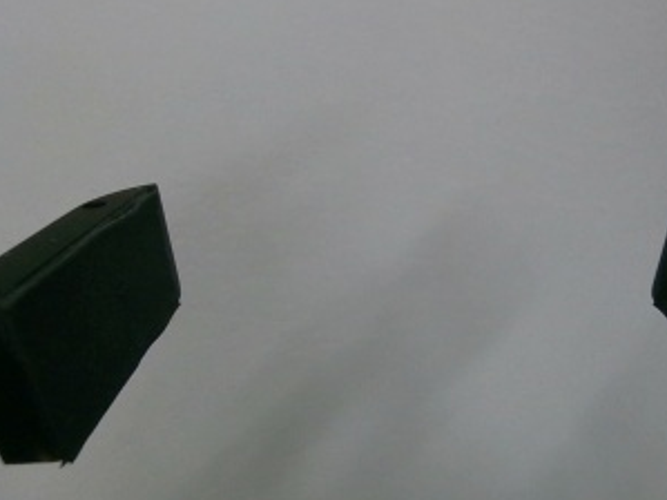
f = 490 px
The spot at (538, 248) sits 18 centimeters from the camera.
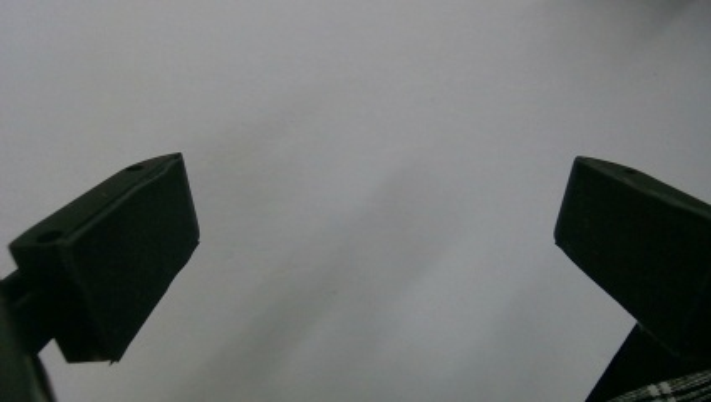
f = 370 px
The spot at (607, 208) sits 7 centimeters from the camera.
